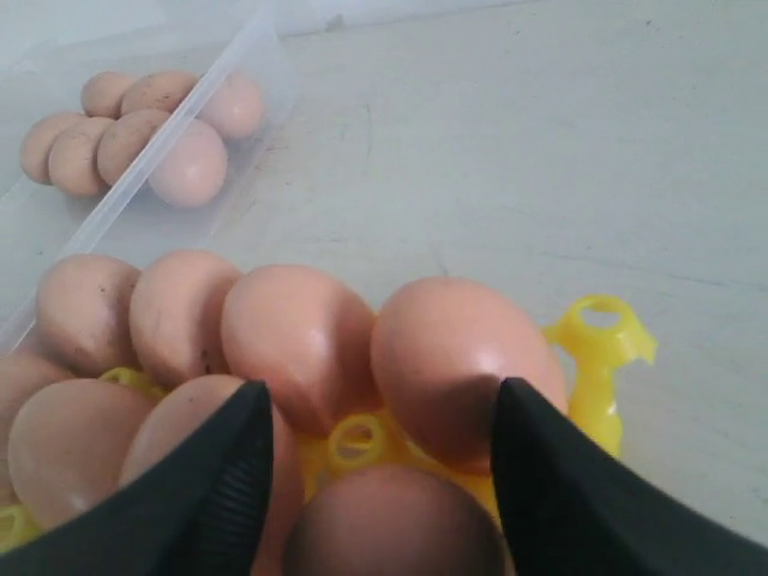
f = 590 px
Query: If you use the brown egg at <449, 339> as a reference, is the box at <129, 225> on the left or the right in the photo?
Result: left
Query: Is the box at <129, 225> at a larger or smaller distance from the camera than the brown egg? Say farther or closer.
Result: farther
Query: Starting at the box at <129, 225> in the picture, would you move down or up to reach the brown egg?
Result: down
